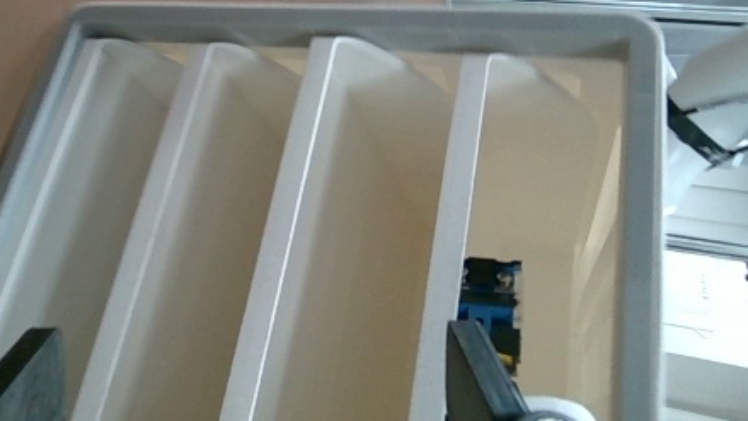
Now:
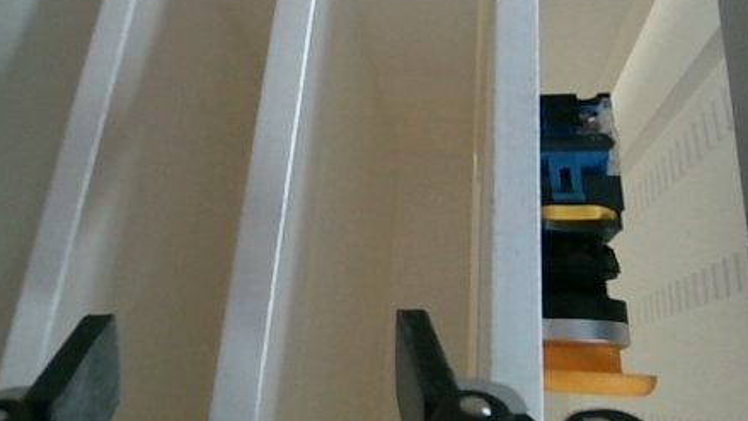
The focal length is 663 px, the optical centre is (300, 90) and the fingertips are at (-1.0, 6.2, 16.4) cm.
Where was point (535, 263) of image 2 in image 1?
[442, 393]
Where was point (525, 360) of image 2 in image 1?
out of view
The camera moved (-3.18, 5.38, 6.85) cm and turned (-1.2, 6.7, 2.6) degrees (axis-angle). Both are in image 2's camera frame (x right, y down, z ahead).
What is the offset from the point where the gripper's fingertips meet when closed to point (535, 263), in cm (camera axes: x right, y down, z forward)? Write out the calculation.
In image 1: (442, 393)
Lens distortion: small
Without the rotation = (442, 393) rotated by (1.2, -6.7, -2.6) degrees = (374, 366)
Disparity in x = 374 − 535 = -161 px
Pixels from centre = 374 − 300 = 74 px
Depth = (focal length × move right − pixels from centre × move ahead) / disparity = (663 × (-3.18) − 74 × 6.85) / (-161) = (-2108.34 − 506.9) / (-161) = -2615.24 / (-161) = 16.2 cm
Right of the camera = (x − centre x) × depth / focal length = (535 − 300) × 16.2 / 663 = 5.7 cm
Down from the camera = (y − centre y) × depth / focal length = (263 − 90) × 16.2 / 663 = 4.2 cm
From the fingertips = (right, down, depth) − fingertips = (5.7, 4.2, 16.2) − (-1.0, 6.2, 16.4) = (6.7, -2.0, -0.2) cm
Between the fingers? no
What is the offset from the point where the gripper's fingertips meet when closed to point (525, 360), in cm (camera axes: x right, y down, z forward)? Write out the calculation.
In image 1: out of view, so can't triangulate
Estimated depth ≈ 15.3 cm
Right of the camera = (x − centre x) × depth / focal length = (525 − 300) × 15.3 / 663 = 5.2 cm
Down from the camera = (y − centre y) × depth / focal length = (360 − 90) × 15.3 / 663 = 6.2 cm
From the fingertips = (right, down, depth) − fingertips = (5.2, 6.2, 15.3) − (-1.0, 6.2, 16.4) = (6.2, 0.0, -1.1) cm
Between the fingers? no
